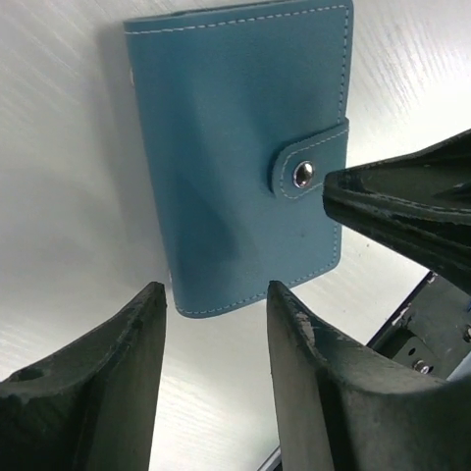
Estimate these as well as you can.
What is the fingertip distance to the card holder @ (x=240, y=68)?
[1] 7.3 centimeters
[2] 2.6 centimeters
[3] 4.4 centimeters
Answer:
[1]
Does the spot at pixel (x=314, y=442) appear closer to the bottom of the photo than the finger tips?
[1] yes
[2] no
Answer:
[1]
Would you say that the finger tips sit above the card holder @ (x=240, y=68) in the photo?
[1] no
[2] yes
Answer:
[1]
